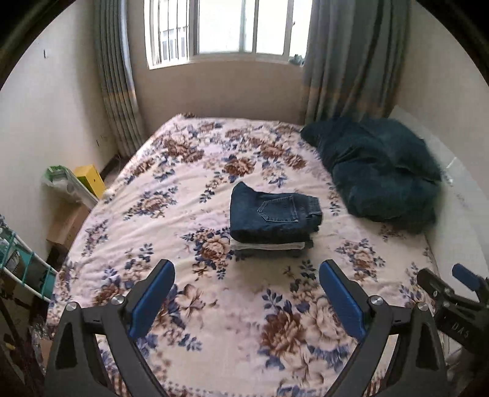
Input: Along its longest axis, how long is the jeans at x=262, y=218, in centimeters? No need to be exact. Don't use digits.
Output: Twenty-six centimetres.
Input: What's the distance from my viewpoint to the floral blanket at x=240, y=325, in centimeters? No need to be exact. Don't use digits.
Output: Forty-four centimetres.
Input: For the jeans at x=262, y=218 and the dark teal cloth at x=384, y=171, which is farther from the camera?
Output: The dark teal cloth.
